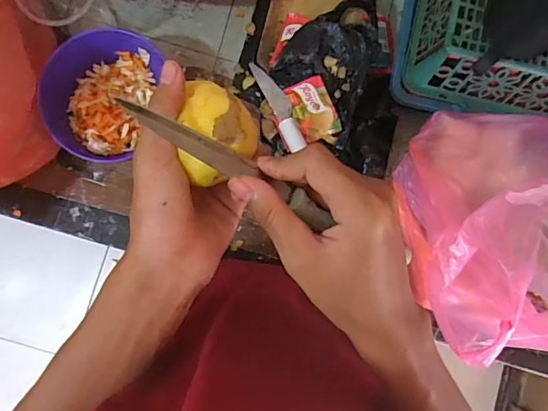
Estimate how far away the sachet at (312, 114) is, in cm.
61.0
